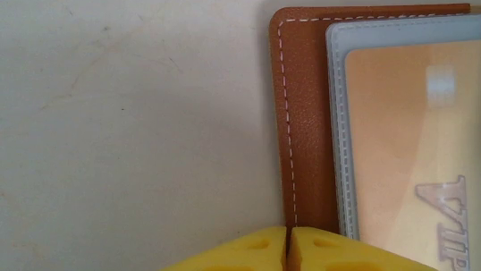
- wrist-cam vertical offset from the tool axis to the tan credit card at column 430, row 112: up: 0.034 metres
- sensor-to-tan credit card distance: 0.085 metres
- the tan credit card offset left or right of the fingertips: right: 0.033 metres
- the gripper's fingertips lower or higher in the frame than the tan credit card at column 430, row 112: lower
